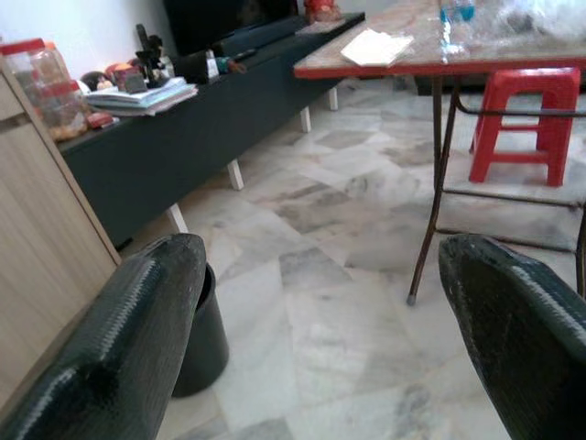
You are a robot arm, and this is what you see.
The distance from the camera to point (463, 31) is 24.3 inches.
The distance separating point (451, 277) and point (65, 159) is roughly 44.4 inches.
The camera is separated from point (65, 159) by 38.9 inches.
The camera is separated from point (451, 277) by 3.7 inches.
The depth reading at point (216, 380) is 38.7 inches.
